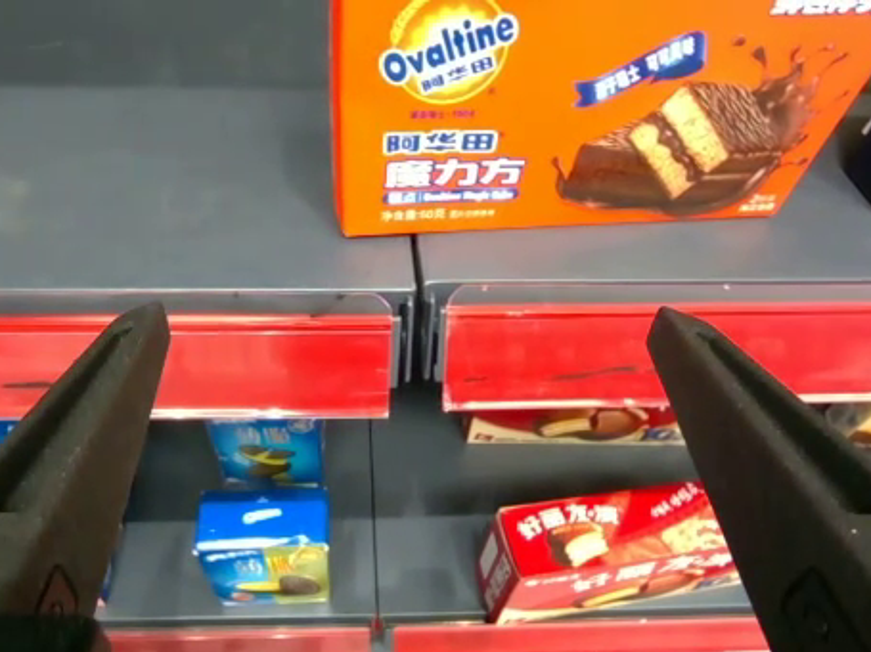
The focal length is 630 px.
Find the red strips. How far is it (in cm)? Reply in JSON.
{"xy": [238, 364], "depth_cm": 22.4}
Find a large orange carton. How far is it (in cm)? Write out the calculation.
Pixel: (582, 115)
Endpoints: (334, 118), (839, 118)
Span in the image = 839 - 334 = 505 px
Physical span ≈ 17.5 cm
Distance = focal length * physical span / span in the image = 630 * 17.5 / 505 = 21.8 cm
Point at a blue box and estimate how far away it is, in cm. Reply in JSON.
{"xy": [261, 545], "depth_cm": 44.8}
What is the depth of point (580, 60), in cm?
19.2
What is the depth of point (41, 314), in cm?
22.2
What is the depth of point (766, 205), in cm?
24.5
